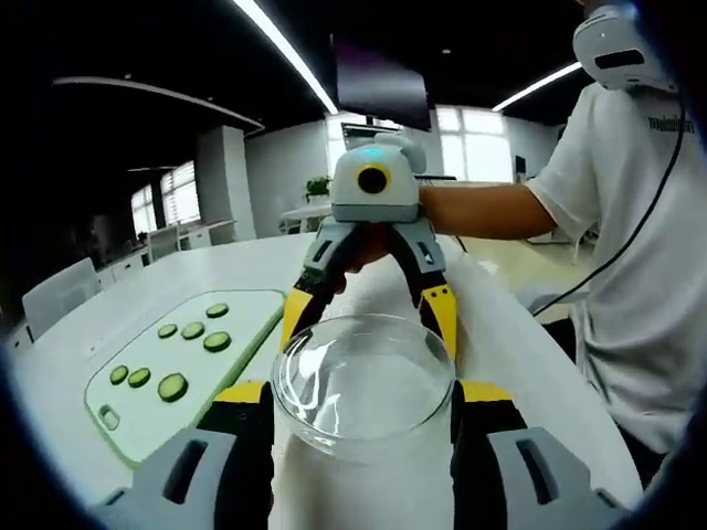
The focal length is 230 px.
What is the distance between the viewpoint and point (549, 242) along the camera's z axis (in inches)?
109.31

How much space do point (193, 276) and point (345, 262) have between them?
45.7cm

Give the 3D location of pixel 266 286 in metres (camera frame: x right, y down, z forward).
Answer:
(-0.148, 0.028, 0.349)

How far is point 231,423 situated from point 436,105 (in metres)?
5.321

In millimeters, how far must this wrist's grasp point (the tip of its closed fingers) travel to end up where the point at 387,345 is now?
37

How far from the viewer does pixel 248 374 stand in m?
0.163

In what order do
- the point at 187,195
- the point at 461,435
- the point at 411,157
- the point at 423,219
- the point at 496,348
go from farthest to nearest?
the point at 187,195, the point at 423,219, the point at 411,157, the point at 496,348, the point at 461,435

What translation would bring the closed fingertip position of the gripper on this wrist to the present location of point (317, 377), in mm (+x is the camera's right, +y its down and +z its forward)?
(-24, 16, 7)

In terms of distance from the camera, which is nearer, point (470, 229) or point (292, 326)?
point (292, 326)

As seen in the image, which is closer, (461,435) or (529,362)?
(461,435)

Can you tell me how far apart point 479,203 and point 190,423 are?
37.3cm

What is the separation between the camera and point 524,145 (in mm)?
3750

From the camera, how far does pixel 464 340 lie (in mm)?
179

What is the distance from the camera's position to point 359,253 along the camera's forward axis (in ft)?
0.782

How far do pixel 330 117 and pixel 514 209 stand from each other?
4965 mm

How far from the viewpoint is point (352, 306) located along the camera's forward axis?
0.870 feet

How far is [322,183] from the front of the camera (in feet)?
8.887

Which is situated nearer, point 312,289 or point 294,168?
point 312,289

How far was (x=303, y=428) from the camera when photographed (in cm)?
8.8

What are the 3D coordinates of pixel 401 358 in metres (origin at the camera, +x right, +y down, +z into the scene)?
(0.027, 0.059, 0.145)

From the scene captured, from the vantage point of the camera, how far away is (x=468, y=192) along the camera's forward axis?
0.907ft

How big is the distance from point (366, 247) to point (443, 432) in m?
0.183

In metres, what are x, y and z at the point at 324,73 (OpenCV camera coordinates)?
(-0.531, -2.868, 2.508)

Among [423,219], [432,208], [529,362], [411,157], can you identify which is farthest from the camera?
[432,208]

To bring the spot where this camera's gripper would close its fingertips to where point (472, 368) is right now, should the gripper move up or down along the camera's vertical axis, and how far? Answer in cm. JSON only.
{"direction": "down", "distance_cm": 2.3}

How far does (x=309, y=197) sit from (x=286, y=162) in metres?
2.317

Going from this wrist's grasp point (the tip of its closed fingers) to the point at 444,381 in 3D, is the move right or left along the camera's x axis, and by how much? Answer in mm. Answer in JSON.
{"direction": "right", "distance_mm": 49}
